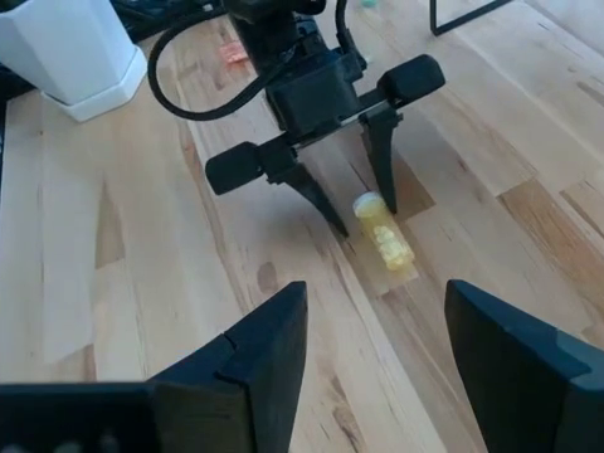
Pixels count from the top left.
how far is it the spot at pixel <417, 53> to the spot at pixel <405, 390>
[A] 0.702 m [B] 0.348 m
[B]

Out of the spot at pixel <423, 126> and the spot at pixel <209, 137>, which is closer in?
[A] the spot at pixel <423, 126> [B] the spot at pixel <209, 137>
[A]

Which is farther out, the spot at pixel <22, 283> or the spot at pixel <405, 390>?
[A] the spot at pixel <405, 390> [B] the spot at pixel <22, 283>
[B]

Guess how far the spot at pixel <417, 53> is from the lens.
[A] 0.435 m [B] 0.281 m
[A]

